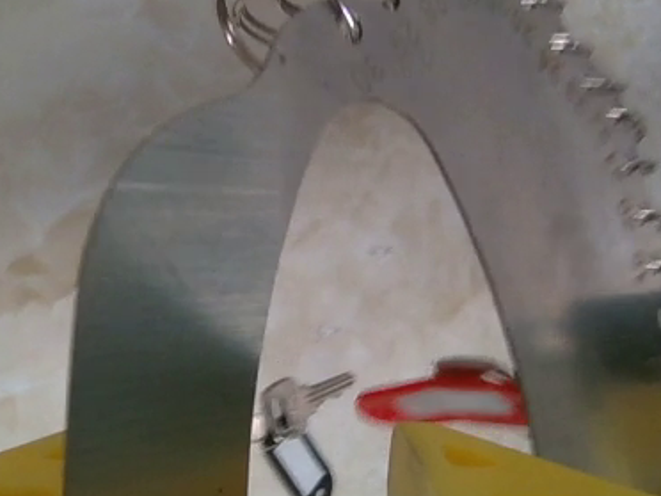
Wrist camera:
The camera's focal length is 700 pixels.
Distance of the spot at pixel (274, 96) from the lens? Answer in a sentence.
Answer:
It's about 8.2 cm away.
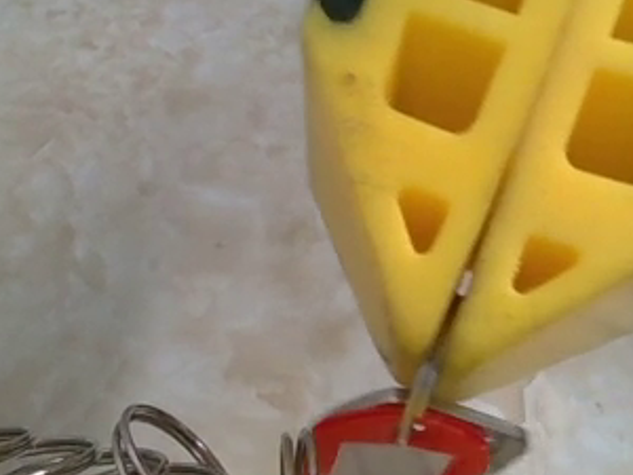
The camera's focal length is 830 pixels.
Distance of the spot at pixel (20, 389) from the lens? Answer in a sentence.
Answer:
It's about 34.7 cm away.
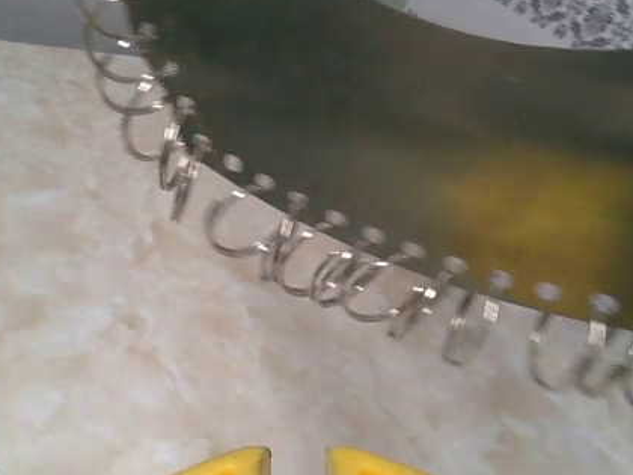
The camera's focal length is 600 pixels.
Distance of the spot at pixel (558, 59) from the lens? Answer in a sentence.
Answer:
It's about 10.5 cm away.
